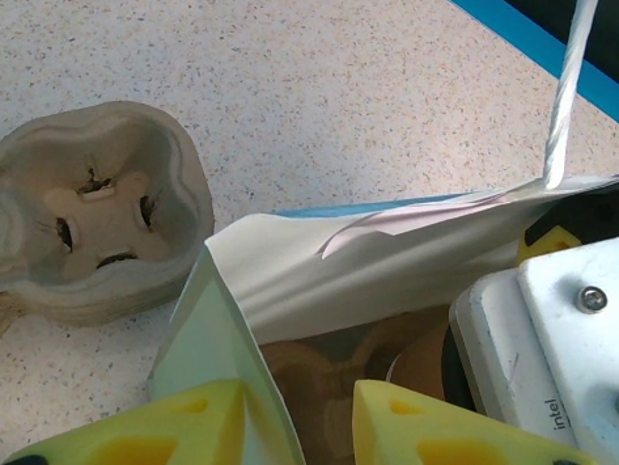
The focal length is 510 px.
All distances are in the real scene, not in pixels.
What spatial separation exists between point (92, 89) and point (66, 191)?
126 mm

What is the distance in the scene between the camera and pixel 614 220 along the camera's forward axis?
0.499 feet

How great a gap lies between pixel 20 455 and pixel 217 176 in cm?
32.4

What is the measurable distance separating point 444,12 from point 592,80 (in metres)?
0.180

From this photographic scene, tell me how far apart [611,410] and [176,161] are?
225 mm

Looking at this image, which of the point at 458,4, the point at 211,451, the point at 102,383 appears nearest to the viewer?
the point at 211,451

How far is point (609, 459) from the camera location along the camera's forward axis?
9.4cm

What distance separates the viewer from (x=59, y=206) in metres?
0.280

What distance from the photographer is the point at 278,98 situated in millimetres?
417

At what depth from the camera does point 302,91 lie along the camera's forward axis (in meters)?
0.427

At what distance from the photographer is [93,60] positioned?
1.250 feet

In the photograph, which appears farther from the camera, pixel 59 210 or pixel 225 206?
pixel 225 206

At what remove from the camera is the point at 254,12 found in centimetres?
44.3

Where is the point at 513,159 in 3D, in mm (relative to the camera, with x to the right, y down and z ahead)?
(186, -67, 469)

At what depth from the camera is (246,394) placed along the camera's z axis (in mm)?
99

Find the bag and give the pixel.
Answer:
[397,260]

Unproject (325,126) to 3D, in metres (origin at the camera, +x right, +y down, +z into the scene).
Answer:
(0.013, -0.088, 0.422)

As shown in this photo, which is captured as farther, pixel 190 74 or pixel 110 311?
pixel 190 74
